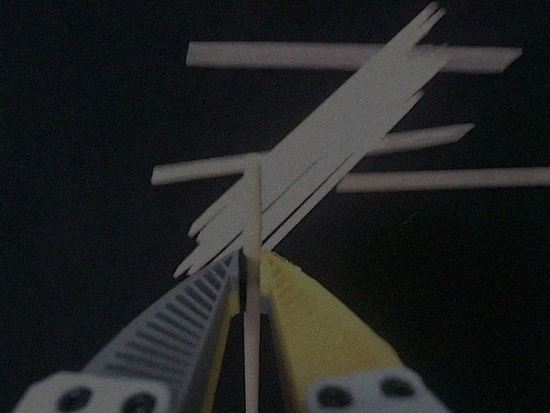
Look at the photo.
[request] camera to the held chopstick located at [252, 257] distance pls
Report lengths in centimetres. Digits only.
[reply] 13.3
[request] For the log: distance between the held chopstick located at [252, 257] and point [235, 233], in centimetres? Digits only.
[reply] 11.7
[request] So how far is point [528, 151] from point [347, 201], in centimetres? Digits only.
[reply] 12.4
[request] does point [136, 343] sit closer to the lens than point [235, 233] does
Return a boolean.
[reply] true
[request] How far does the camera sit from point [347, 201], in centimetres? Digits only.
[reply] 25.3
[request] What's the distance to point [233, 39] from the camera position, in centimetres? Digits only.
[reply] 24.9
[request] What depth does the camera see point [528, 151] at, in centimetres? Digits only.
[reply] 25.7
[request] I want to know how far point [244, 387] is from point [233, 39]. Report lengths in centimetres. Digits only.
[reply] 22.3
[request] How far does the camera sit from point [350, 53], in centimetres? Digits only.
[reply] 25.2
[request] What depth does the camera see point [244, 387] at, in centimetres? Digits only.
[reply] 25.3
